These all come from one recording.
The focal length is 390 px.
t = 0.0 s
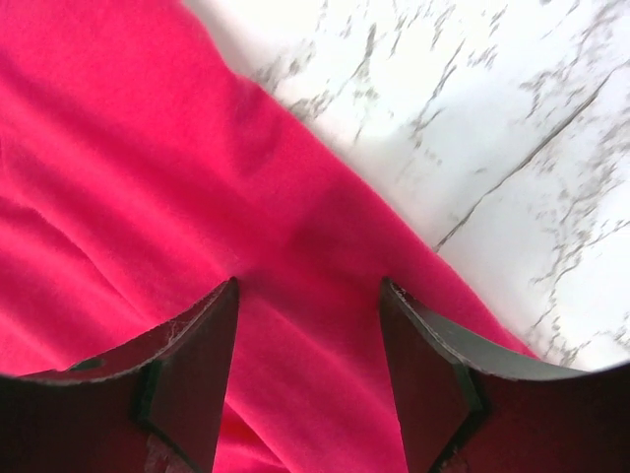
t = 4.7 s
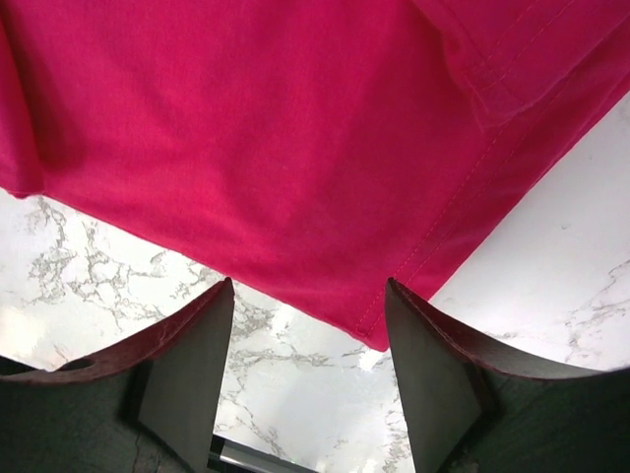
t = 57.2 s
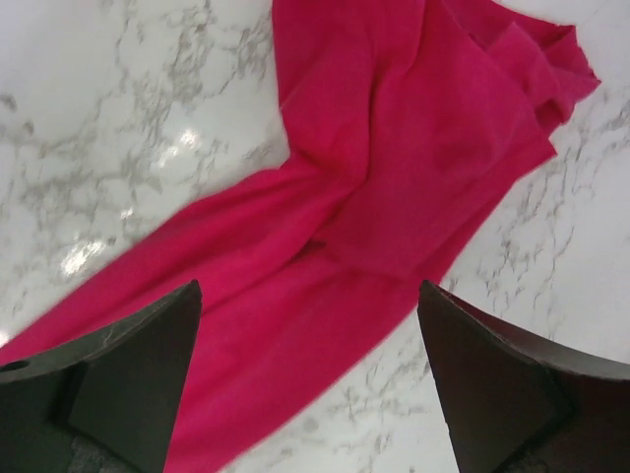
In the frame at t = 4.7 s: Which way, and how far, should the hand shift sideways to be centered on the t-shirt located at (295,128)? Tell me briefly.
Roughly 0.4cm to the left.
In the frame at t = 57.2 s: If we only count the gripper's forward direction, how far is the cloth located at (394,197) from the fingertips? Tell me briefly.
9.9cm forward.
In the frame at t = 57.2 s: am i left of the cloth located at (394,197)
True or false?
True.
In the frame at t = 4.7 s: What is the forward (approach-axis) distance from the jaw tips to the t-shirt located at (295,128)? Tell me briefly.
3.9cm along the approach axis.
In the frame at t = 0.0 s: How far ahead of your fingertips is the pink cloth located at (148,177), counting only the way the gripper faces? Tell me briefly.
Around 2.6cm forward.
